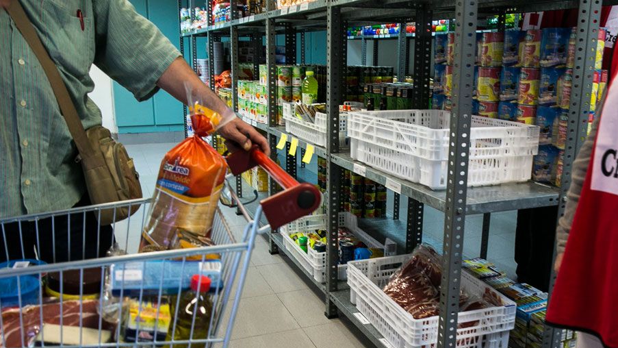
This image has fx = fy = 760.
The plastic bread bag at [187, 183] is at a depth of 1.5 m.
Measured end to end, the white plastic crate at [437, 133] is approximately 0.6 m.
